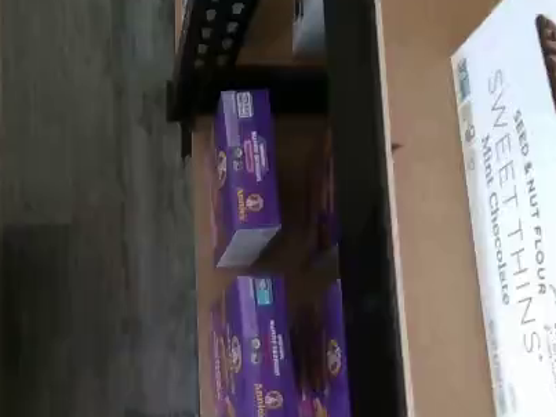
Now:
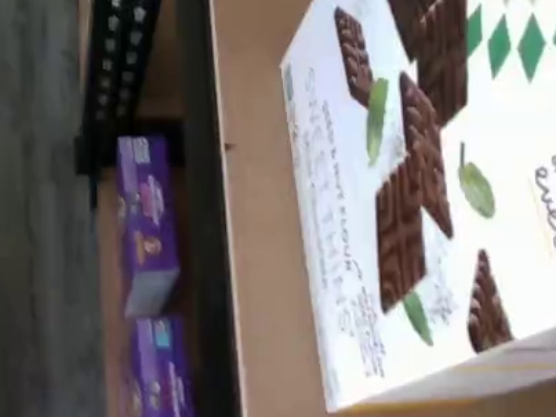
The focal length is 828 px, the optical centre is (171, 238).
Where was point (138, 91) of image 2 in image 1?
[241, 41]
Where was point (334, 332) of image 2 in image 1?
[516, 349]
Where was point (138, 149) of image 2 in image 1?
[242, 104]
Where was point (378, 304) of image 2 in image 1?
out of view
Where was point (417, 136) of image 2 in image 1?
out of view
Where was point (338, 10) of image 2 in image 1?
[543, 18]
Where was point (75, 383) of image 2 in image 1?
[166, 329]
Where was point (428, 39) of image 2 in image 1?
out of view
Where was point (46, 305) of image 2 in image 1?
[137, 253]
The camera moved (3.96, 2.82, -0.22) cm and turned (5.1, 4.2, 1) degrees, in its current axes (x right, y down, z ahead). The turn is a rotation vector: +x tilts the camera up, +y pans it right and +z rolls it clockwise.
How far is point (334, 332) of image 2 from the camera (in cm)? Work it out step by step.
Match in image 1: (516, 349)
Lens distortion: small
Corrected for the turn = (516, 349) rotated by (-5.1, -4.2, -1) degrees = (454, 416)
Disparity in x = 454 − 334 = 120 px
Pixels from centre = 454 − 171 = 283 px
Depth = (focal length × move right − pixels from centre × move ahead) / disparity = (828 × 3.96 − 283 × (-0.22)) / 120 = (3278.88 − (-62.26)) / 120 = 3341.14 / 120 = 27.8 cm
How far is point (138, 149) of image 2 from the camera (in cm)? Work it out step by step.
Match in image 1: (242, 104)
Lens distortion: small
Corrected for the turn = (242, 104) rotated by (-5.1, -4.2, -1) degrees = (179, 178)
Disparity in x = 179 − 138 = 41 px
Pixels from centre = 179 − 171 = 8 px
Depth = (focal length × move right − pixels from centre × move ahead) / disparity = (828 × 3.96 − 8 × (-0.22)) / 41 = (3278.88 − (-1.76)) / 41 = 3280.64 / 41 = 80.0 cm
